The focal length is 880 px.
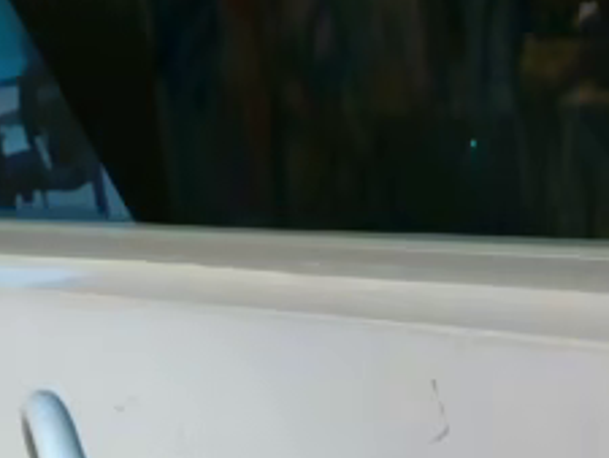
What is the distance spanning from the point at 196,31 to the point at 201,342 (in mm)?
180

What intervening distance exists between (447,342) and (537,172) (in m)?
0.102

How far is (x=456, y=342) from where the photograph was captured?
43.5 centimetres

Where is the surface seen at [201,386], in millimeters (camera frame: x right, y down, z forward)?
(-61, 92, 508)

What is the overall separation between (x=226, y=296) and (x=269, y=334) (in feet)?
0.106

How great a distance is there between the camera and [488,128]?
47.5 cm

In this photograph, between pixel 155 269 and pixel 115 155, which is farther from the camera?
pixel 115 155

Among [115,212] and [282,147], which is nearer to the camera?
[282,147]

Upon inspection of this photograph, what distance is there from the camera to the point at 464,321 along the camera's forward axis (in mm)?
434

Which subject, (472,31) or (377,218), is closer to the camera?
(472,31)

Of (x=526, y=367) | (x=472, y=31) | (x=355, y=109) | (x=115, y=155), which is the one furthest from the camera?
(x=115, y=155)

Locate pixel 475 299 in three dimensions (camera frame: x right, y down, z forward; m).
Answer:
(0.077, 0.033, 0.429)

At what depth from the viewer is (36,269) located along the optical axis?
1.790 ft

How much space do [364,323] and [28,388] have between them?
253 mm

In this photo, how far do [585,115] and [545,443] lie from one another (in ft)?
0.518

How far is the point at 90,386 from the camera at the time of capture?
54.7 cm

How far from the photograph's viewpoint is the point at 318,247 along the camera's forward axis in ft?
1.615

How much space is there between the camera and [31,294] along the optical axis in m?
0.542

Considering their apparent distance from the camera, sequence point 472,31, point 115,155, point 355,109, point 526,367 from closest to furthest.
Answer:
1. point 526,367
2. point 472,31
3. point 355,109
4. point 115,155

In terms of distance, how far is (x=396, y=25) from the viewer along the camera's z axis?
473mm

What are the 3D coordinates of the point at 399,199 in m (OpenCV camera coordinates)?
(0.049, -0.016, 0.502)

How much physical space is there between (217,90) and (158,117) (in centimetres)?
4.5

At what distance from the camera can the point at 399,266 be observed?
46.0 centimetres
